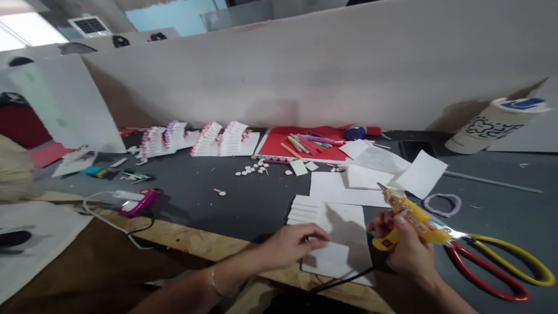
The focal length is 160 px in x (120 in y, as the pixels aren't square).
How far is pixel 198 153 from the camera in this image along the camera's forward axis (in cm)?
63.1

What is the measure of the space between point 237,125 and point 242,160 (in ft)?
0.64

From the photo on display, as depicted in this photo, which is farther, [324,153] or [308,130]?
[308,130]

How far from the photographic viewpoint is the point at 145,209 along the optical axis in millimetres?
432

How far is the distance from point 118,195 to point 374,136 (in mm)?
827

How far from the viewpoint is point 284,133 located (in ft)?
2.15

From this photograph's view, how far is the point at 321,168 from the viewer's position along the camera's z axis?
489 millimetres

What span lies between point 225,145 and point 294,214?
0.42 m

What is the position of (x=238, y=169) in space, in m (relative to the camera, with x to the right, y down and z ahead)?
(-0.140, 0.056, 0.528)

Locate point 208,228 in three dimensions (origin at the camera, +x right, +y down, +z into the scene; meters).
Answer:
(-0.182, 0.241, 0.382)

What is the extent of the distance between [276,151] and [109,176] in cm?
67.6

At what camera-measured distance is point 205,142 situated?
64.9 centimetres

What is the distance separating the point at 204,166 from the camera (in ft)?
1.88

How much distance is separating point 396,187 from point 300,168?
0.826ft

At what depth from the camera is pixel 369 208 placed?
371 millimetres

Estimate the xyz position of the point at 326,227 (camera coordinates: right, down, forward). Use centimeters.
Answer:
(10.6, 20.7, 33.8)

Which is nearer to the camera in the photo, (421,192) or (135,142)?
(421,192)

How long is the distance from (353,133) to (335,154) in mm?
115

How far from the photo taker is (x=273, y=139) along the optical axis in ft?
2.07

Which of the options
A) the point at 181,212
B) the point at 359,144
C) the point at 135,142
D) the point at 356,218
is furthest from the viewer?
the point at 135,142

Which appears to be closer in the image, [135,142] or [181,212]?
[181,212]

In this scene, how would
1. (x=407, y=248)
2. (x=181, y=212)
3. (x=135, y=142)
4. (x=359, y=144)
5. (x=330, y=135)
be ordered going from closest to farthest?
1. (x=407, y=248)
2. (x=181, y=212)
3. (x=359, y=144)
4. (x=330, y=135)
5. (x=135, y=142)

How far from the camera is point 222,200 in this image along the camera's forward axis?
1.457ft
